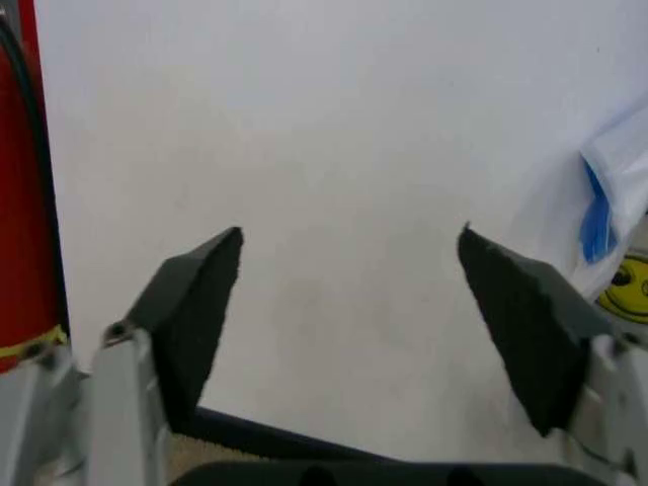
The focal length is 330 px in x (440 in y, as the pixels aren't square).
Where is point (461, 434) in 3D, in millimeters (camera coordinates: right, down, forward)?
(215, 226, 515)

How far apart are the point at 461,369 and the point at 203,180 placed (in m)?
0.418

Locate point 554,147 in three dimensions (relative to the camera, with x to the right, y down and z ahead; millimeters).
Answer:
(277, -87, 394)

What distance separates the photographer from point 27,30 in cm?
41.4

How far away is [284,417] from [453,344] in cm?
27.7

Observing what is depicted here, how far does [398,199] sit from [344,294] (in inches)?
4.86

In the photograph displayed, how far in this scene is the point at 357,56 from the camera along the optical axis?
382mm

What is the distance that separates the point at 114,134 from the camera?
42.6cm

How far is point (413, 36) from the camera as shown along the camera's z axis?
372 millimetres

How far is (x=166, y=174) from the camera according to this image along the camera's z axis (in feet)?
1.429

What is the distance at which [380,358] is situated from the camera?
1.607 feet

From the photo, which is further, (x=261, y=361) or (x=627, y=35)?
(x=261, y=361)

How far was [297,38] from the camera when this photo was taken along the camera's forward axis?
38.1 cm

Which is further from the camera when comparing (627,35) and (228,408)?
(228,408)

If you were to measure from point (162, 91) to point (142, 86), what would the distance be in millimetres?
26

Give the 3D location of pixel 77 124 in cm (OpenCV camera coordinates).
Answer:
(-32.7, -11.8, 42.8)

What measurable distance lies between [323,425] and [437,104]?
1.300 ft

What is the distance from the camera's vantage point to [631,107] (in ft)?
1.231

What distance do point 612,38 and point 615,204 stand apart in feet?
0.480

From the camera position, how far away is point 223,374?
517 millimetres
